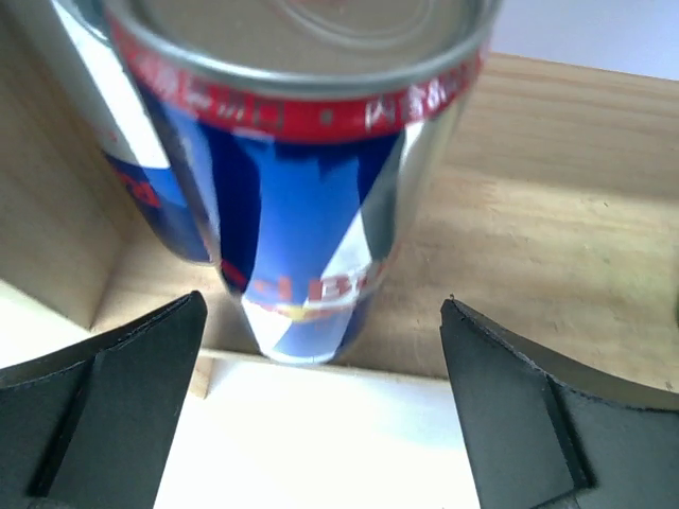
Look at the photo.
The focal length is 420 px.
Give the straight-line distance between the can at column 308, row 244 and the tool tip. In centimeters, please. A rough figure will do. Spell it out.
eight centimetres
